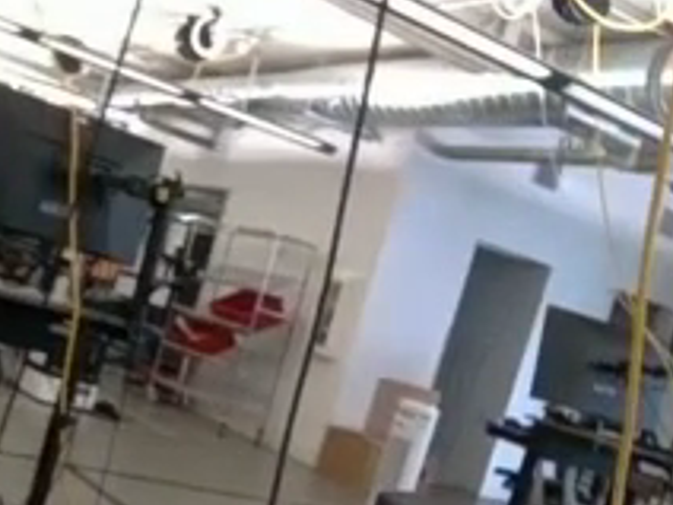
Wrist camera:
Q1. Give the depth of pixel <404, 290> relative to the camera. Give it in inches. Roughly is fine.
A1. 249 inches

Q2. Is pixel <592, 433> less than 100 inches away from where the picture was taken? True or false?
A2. False

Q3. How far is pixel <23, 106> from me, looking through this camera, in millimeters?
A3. 2641 millimeters

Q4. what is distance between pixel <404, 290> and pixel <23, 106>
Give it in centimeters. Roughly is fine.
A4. 392 centimeters

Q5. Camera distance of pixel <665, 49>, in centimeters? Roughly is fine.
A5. 543 centimeters

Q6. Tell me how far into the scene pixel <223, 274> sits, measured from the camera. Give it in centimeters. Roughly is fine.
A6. 627 centimeters

